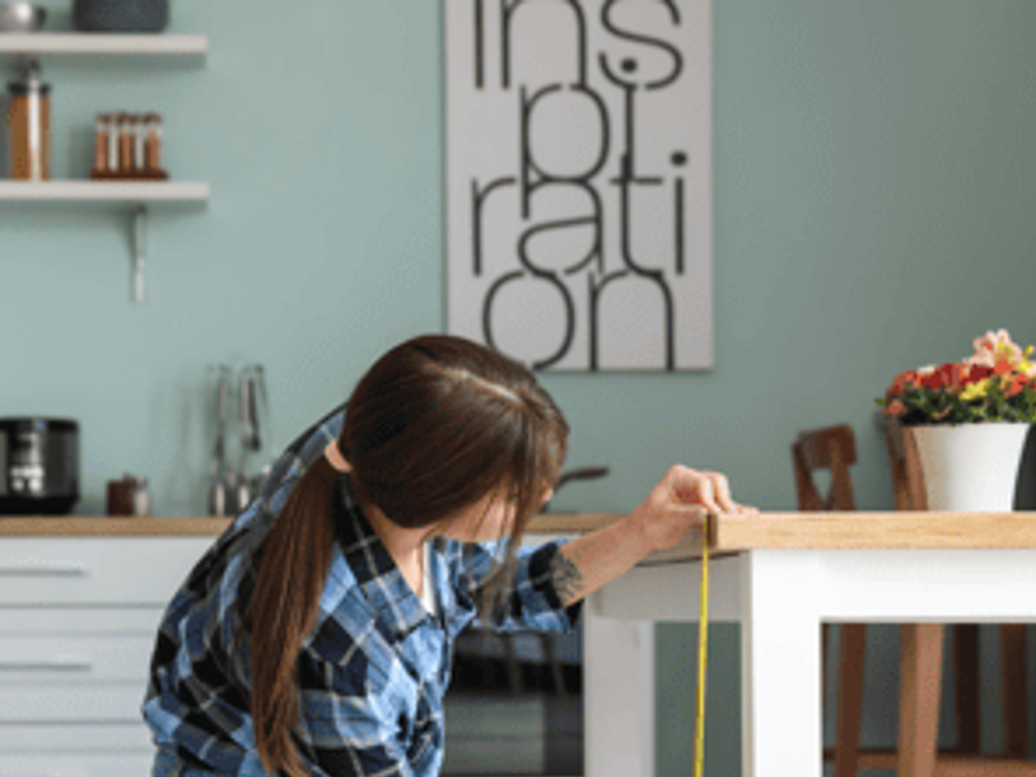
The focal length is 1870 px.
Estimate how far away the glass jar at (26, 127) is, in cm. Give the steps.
Opposite edges: (29, 74), (29, 182)
Real span ≈ 23.2 cm
Span in pixels = 182 - 74 = 108 px
Distance = focal length * real span / span in pixels = 1870 * 23.2 / 108 = 401.7 cm
